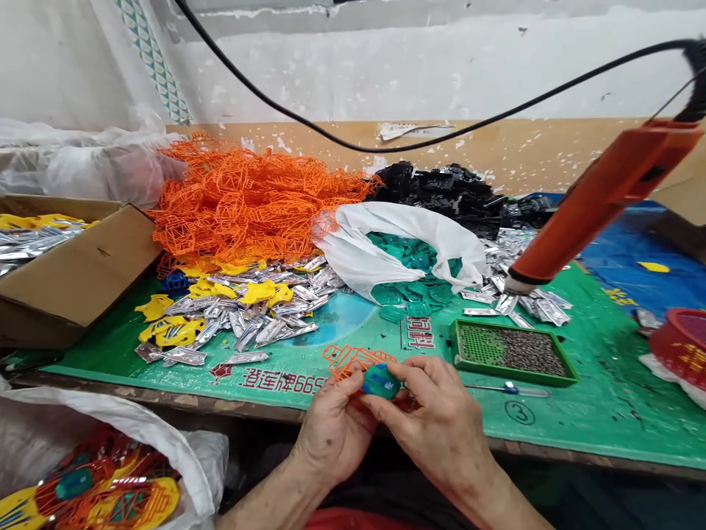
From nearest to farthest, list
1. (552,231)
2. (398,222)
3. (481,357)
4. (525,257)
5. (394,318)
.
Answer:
(552,231) < (525,257) < (481,357) < (394,318) < (398,222)

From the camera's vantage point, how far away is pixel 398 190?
0.739 m

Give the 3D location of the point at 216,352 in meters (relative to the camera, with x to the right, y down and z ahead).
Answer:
(-0.211, 0.179, 0.347)

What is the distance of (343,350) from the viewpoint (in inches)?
10.67

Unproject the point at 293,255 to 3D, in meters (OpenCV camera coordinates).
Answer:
(-0.132, -0.027, 0.508)

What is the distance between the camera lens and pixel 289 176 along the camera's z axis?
23.82 inches

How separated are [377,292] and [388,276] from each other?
0.173 ft

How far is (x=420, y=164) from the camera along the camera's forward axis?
806 millimetres

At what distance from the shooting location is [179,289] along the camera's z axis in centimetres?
45.7

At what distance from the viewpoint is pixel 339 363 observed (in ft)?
0.862

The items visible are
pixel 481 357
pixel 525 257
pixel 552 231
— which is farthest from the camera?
pixel 481 357

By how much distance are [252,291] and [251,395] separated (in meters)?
0.212

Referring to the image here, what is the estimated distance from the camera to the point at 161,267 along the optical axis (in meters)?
0.479

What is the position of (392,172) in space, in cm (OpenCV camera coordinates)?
(12.4, -38.8, 75.0)

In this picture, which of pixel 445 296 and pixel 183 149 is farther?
pixel 183 149

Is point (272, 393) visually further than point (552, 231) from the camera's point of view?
Yes

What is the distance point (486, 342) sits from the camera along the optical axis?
35.9cm

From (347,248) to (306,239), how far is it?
0.109m

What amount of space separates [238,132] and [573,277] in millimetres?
1084

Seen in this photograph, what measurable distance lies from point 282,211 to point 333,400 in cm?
45.6

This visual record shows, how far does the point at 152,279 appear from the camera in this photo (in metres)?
0.489

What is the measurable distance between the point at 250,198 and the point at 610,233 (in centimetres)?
100.4
